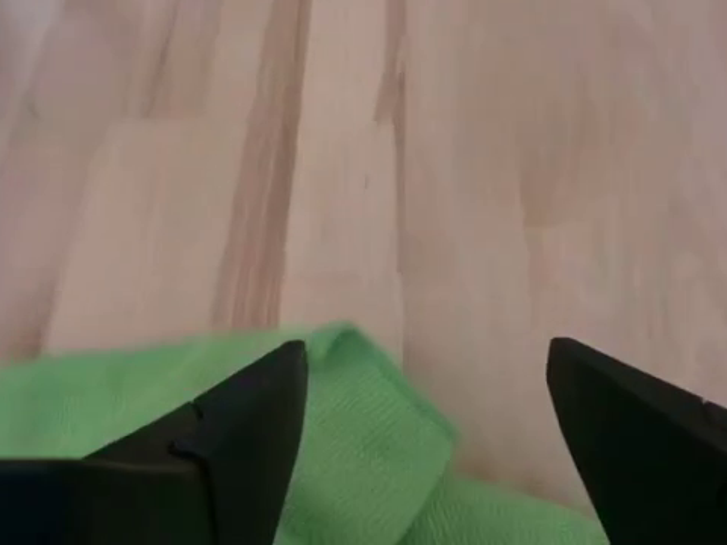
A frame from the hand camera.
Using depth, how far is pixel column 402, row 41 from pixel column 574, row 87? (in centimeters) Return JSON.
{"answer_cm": 8.2}
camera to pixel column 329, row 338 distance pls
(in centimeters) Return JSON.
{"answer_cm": 17.4}
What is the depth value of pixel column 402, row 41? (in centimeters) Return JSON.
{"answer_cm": 23.1}
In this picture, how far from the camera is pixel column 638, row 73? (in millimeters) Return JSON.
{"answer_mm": 209}
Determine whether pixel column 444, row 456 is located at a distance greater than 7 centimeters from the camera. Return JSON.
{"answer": true}
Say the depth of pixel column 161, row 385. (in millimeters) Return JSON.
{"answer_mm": 177}
